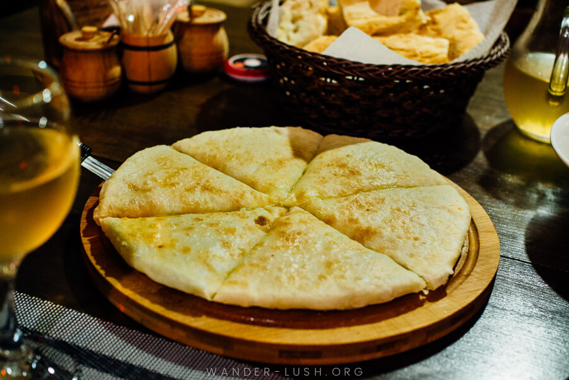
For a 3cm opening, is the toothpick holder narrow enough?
No.
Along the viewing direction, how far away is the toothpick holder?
77.9cm.
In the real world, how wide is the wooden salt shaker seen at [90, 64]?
6.3cm.
